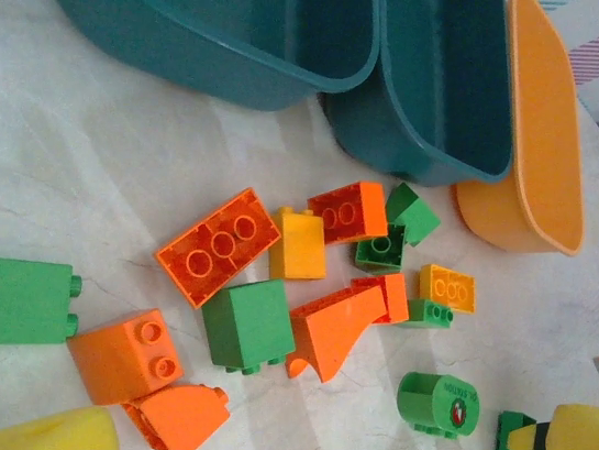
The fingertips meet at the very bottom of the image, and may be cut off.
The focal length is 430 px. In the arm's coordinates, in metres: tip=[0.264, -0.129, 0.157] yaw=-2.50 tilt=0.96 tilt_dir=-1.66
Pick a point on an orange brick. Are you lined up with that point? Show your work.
Orange brick: at (128, 360)
Going straight down, the gripper lands at: (136, 395)
Offset right in the picture ≈ -0.003 m
Offset up in the picture ≈ 0.014 m
Picture right, in the arm's axes = (cos(yaw), sin(yaw)) = (cos(-2.50), sin(-2.50)) = (-0.801, -0.598)
Picture up, in the arm's axes = (-sin(yaw), cos(yaw)) = (0.598, -0.801)
Move = offset right · picture right + offset up · picture up = -0.003 · (-0.801, -0.598) + 0.014 · (0.598, -0.801) = (0.011, -0.009) m
Goal = tip + move = (0.264, -0.129) + (0.011, -0.009) = (0.275, -0.138) m
Distance to move = √(0.011² + (-0.009)²) = 0.014 m
Lined up (within 0.02 m)? 0.014 < 0.02, so yes
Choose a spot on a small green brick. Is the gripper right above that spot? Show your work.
Small green brick: at (406, 209)
Going straight down, the gripper lands at: (136, 395)
Offset right in the picture ≈ 0.180 m
Offset up in the picture ≈ 0.118 m
Picture right, in the arm's axes = (cos(yaw), sin(yaw)) = (cos(-2.50), sin(-2.50)) = (-0.801, -0.598)
Picture up, in the arm's axes = (-sin(yaw), cos(yaw)) = (0.598, -0.801)
Move = offset right · picture right + offset up · picture up = 0.180 · (-0.801, -0.598) + 0.118 · (0.598, -0.801) = (-0.074, -0.202) m
Goal = tip + move = (0.264, -0.129) + (-0.074, -0.202) = (0.190, -0.331) m
Distance to move = √((-0.074)² + (-0.202)²) = 0.215 m
Lined up (within 0.02 m)? 0.215 ≥ 0.02, so no
